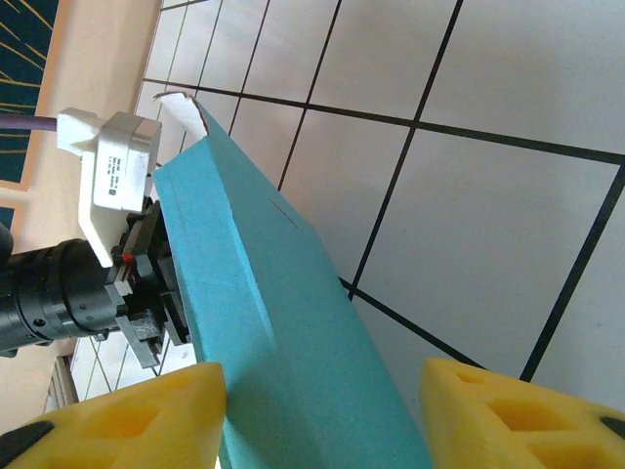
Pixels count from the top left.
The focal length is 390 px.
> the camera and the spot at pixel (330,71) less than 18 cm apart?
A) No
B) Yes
A) No
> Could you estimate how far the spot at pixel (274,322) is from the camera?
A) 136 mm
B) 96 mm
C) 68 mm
B) 96 mm
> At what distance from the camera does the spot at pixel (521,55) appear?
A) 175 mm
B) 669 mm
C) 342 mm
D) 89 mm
A) 175 mm
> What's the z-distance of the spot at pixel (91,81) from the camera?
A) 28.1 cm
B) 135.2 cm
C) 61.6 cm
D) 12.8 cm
C) 61.6 cm
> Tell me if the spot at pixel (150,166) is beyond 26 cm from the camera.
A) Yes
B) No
B) No
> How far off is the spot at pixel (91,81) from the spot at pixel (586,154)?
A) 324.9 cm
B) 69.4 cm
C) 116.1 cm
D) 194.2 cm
B) 69.4 cm
